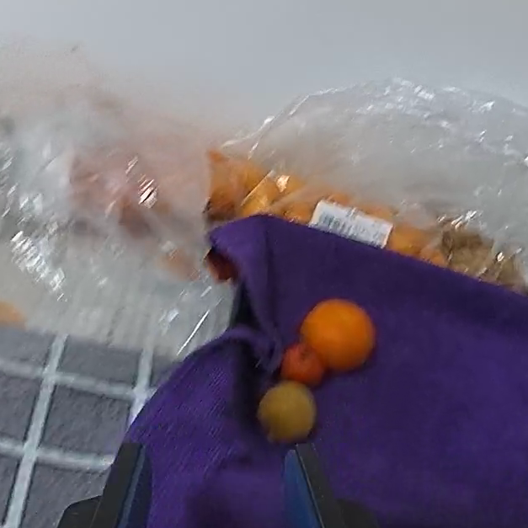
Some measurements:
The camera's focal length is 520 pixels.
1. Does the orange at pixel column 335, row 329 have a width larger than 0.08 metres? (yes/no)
no
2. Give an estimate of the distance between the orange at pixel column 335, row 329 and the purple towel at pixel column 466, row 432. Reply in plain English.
It comes to 0.095 metres.
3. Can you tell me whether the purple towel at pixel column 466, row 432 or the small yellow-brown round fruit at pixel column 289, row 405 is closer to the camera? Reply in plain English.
The small yellow-brown round fruit is the nearer one.
